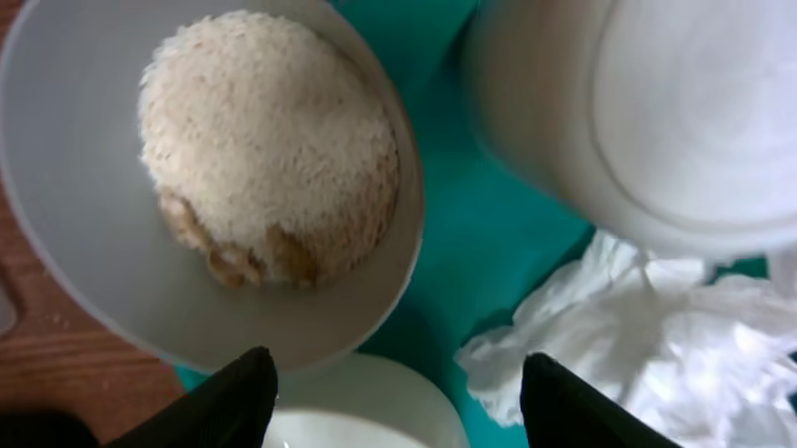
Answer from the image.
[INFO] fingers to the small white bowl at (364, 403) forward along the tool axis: 1.9 cm
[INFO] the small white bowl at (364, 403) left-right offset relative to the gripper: 1.0 cm left
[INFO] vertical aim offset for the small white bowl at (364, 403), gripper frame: 3.4 cm down
